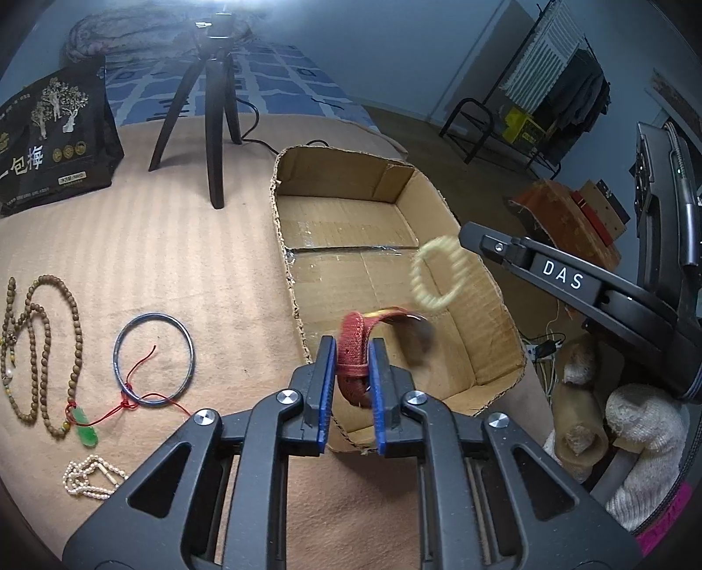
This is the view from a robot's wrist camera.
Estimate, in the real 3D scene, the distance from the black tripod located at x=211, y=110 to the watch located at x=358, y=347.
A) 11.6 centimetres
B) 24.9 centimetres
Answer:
B
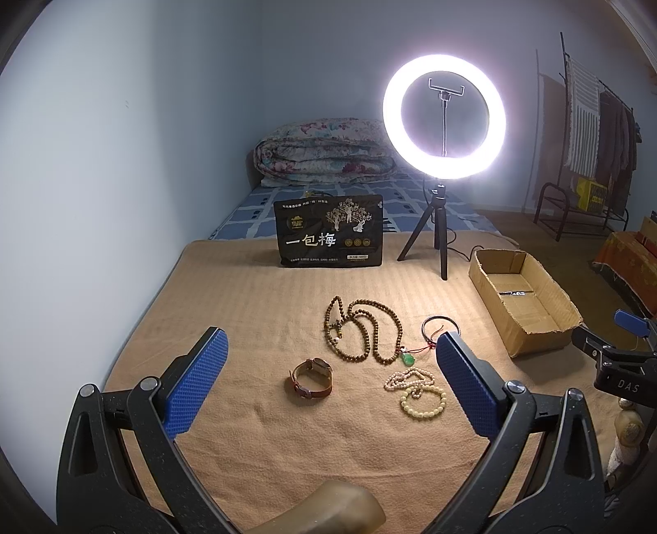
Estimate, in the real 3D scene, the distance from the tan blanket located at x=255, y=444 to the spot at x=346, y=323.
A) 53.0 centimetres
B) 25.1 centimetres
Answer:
B
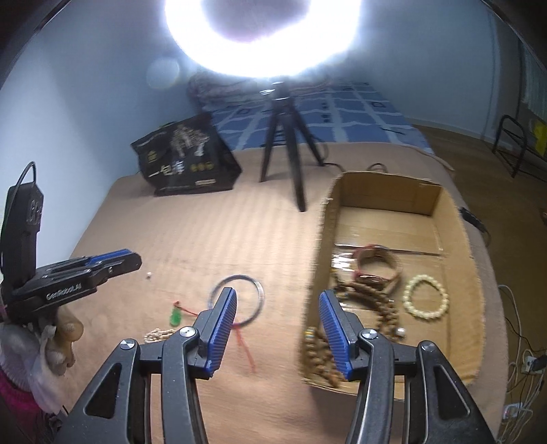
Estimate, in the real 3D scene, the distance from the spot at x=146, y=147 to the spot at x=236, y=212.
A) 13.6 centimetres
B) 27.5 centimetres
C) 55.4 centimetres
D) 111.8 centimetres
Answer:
B
